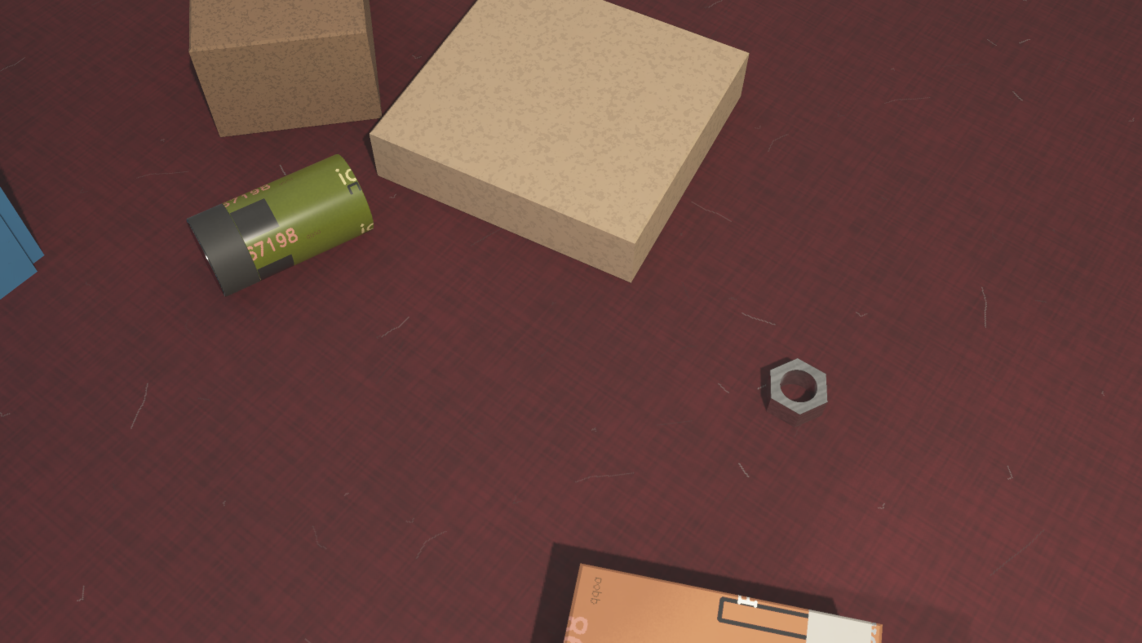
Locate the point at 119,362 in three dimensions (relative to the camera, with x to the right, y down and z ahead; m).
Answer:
(-0.134, 0.012, 0.338)

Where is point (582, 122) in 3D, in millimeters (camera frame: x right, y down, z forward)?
(4, -63, 362)

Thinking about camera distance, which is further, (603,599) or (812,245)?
(812,245)

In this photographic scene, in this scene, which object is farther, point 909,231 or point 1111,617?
point 909,231

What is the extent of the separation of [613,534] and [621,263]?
3.35 inches

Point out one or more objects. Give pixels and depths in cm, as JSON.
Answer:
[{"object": "battery", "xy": [281, 223], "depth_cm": 33.8}]

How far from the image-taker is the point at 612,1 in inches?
16.72

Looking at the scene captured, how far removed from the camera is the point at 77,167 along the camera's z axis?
378 mm

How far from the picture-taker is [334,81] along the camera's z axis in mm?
373

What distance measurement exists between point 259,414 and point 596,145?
0.430 feet

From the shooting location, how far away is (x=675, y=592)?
0.890ft

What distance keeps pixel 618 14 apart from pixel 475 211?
87mm

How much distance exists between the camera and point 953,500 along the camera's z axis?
318mm

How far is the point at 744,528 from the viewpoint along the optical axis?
31.3cm

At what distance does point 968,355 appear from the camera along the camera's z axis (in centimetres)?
34.3

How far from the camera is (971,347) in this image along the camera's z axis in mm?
345

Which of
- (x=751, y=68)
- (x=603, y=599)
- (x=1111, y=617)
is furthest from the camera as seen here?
(x=751, y=68)

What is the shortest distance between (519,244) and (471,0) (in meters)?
0.114
